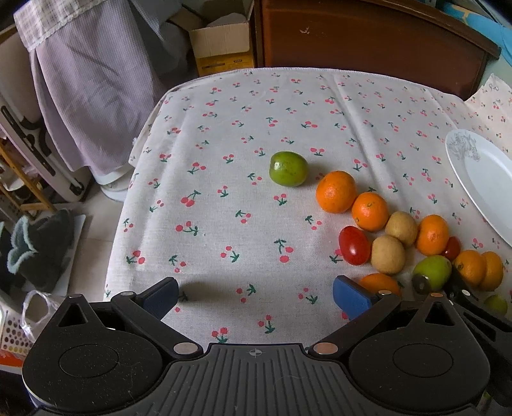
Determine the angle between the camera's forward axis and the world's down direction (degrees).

35

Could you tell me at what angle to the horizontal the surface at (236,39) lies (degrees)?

83

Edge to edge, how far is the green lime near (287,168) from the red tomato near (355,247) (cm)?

5.0

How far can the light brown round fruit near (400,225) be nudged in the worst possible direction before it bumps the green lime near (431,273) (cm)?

1.5

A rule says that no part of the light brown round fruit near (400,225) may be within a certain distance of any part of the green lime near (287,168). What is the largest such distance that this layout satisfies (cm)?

7.1

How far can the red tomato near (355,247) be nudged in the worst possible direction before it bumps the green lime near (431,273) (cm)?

3.5

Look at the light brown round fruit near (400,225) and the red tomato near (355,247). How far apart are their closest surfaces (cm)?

1.8

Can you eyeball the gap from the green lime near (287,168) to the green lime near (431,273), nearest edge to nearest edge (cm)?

10.6

